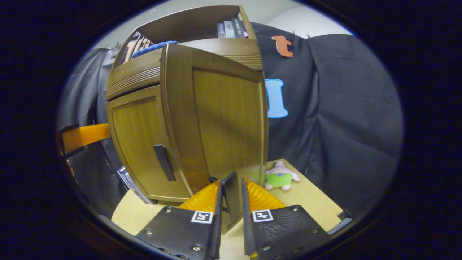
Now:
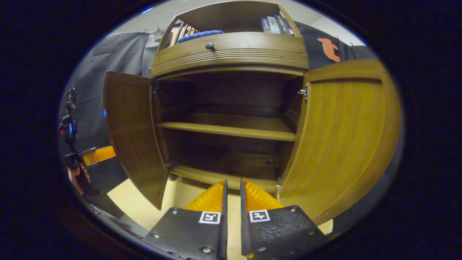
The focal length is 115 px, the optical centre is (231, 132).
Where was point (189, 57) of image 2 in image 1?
[142, 73]
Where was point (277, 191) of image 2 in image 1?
hidden
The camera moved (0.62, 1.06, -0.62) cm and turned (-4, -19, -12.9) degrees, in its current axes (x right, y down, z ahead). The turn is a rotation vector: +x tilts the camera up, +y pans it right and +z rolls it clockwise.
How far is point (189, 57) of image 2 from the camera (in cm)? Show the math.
Match in image 1: (142, 73)
Lens distortion: too large to triangulate
Depth by eye ≈ 22.6 cm
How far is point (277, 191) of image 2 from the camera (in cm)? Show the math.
Match in image 1: hidden, so can't triangulate
Depth by eye ≈ 33.0 cm
